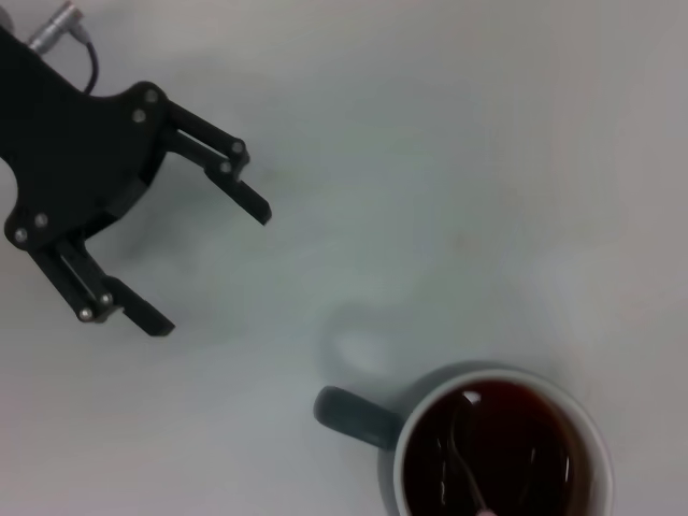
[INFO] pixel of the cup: (360, 417)
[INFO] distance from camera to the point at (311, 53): 37.6 centimetres
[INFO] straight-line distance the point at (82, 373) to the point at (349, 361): 13.9 centimetres
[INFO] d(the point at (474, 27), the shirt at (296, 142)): shirt not found
